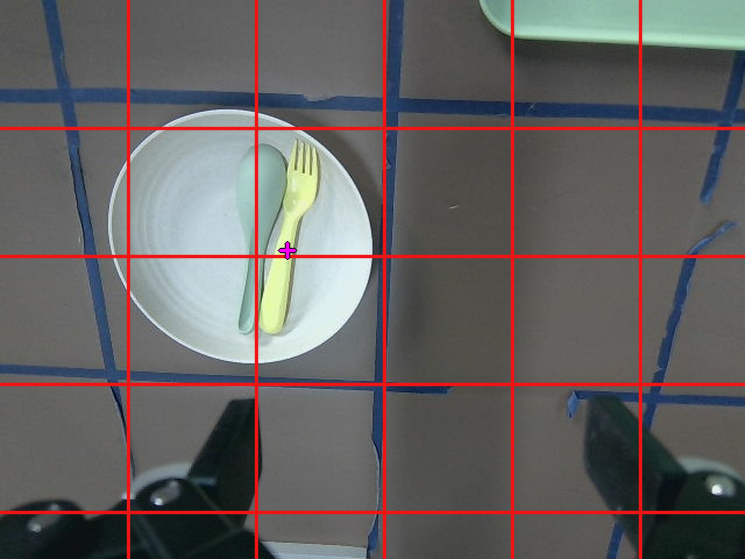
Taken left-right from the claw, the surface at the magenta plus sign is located 3.6 inches to the left.
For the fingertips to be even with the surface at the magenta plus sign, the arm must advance 10.4 inches.
